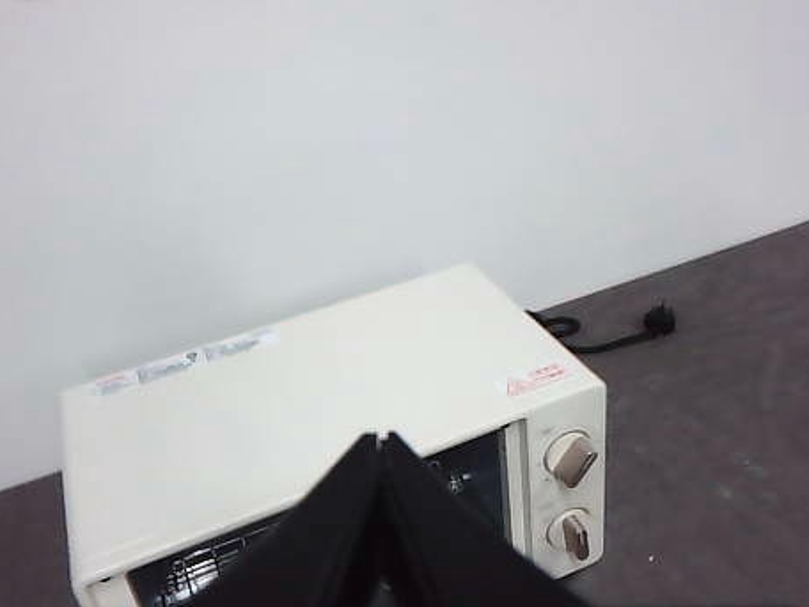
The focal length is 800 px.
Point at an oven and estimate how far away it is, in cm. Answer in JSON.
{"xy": [332, 423], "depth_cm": 54.6}
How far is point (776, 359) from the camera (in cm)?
86.2
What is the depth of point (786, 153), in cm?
102.7
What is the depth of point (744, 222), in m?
1.059
